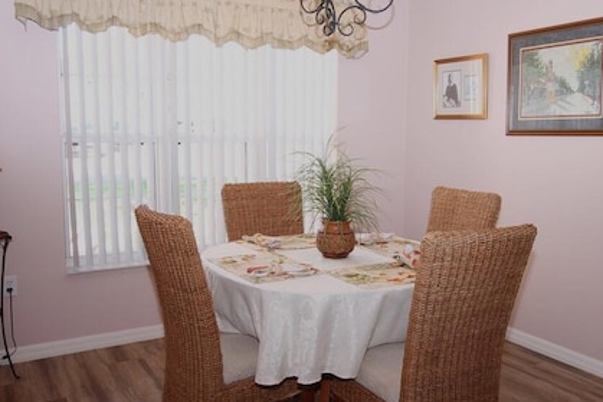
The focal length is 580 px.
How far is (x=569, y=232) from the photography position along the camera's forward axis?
3.30 metres

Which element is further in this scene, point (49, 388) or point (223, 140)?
point (223, 140)

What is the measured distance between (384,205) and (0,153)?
2692 millimetres

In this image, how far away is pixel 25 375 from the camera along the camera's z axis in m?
3.26

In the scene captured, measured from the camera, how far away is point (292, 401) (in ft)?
9.48

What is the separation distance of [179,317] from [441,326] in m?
0.96

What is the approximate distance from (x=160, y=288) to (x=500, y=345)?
126 centimetres

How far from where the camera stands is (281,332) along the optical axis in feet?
6.62

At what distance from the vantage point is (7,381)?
3.19 metres

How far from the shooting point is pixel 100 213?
360 cm

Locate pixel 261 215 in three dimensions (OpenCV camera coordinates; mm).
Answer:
(-230, 84, 3372)

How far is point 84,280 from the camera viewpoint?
3.61 m

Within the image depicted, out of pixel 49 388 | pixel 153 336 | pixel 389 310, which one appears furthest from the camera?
pixel 153 336

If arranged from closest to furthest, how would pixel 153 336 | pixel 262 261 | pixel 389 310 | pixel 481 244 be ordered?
pixel 481 244, pixel 389 310, pixel 262 261, pixel 153 336

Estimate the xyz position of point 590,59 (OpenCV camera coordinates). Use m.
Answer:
(1.60, -0.78, 3.10)

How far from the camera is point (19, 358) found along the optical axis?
3446 mm

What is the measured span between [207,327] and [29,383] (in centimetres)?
163

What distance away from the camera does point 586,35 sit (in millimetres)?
3117

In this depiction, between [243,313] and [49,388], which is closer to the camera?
[243,313]

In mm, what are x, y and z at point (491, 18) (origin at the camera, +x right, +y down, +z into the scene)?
(1250, -1201, 3724)

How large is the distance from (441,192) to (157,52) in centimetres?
195

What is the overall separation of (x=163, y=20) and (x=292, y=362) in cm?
238

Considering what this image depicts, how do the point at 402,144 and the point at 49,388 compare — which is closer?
the point at 49,388
